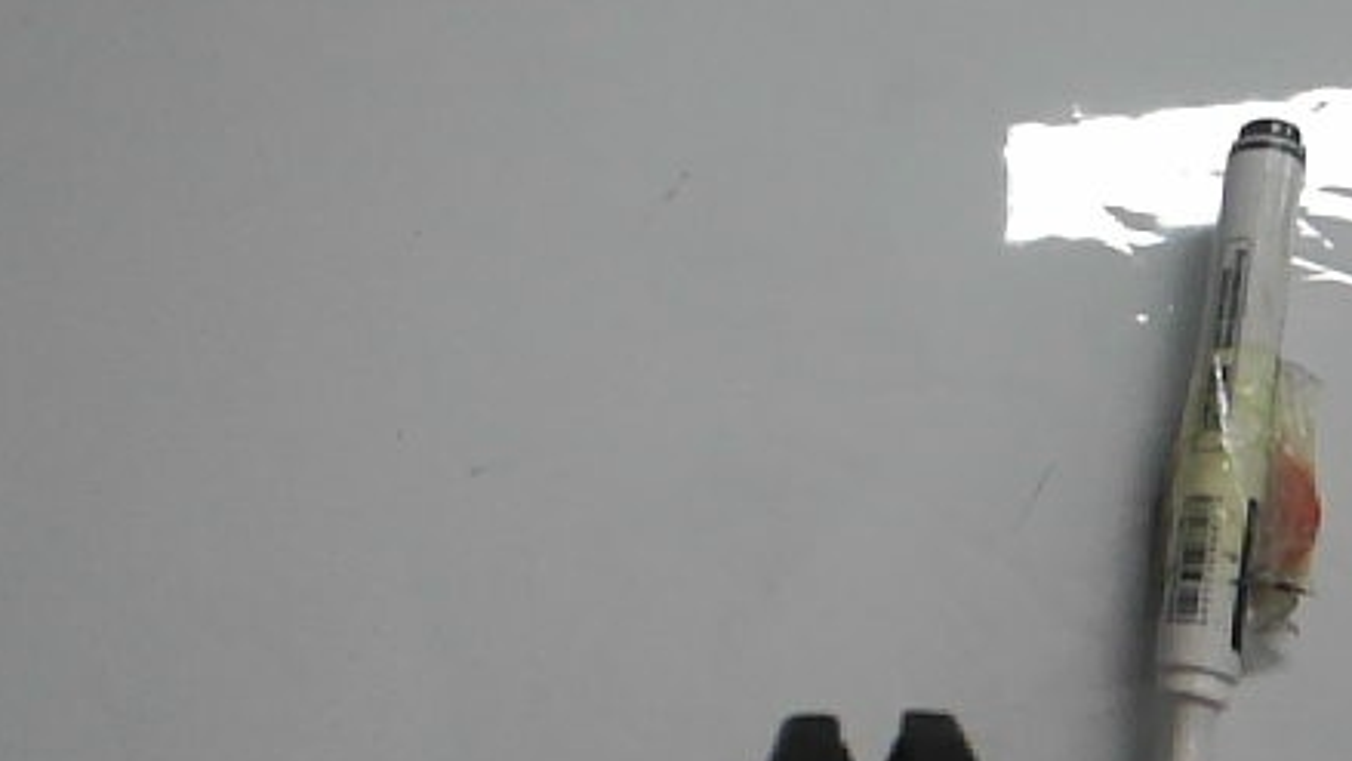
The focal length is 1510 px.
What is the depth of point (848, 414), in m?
0.31
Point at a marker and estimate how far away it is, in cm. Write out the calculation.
Position in the image: (1230, 392)
Endpoints: (1174, 468), (1265, 480)
Size in pixels = sqrt((1265 - 1174)^2 + (480 - 468)^2) = 92 px
Real size: about 1.6 cm
Distance from the camera = focal length * real size / size in pixels = 1510 * 1.6 / 92 = 26.3 cm
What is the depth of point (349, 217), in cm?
32.5
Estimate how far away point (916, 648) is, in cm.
28.8
